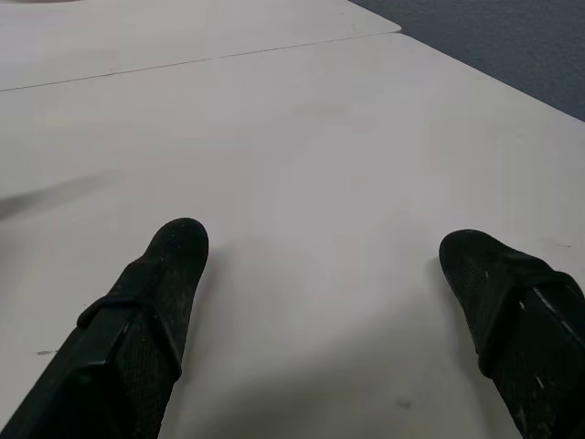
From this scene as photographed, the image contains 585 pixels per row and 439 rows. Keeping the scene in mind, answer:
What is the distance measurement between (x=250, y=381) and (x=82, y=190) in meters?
0.109

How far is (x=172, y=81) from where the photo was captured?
0.241 metres

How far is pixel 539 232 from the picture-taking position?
13.0 centimetres

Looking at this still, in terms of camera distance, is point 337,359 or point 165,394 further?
point 337,359

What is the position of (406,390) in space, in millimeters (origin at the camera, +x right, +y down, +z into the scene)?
(30, 43, 90)

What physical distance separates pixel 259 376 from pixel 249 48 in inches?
10.55

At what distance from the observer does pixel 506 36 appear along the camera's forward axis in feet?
1.211

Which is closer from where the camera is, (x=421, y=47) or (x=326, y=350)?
(x=326, y=350)

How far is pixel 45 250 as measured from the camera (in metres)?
0.121

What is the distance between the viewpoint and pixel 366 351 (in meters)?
0.098

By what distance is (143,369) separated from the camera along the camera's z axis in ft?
0.208

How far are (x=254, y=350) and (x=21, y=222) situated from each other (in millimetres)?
102

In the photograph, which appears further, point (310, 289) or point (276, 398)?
point (310, 289)

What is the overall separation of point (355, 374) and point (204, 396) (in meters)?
0.038

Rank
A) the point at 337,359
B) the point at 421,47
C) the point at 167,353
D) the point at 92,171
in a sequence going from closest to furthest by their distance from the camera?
1. the point at 167,353
2. the point at 337,359
3. the point at 92,171
4. the point at 421,47

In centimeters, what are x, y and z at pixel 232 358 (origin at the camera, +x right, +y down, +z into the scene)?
(-1.5, 3.7, 9.6)

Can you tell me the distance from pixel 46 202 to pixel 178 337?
10.3 centimetres

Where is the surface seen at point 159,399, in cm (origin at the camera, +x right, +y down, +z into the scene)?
(-2.5, 3.5, 6.8)

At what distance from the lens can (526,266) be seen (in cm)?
7.0

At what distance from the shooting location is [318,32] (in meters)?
0.327

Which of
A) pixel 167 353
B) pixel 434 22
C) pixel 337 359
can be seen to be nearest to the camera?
pixel 167 353

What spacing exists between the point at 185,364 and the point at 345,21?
359 millimetres

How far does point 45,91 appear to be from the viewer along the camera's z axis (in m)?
0.231
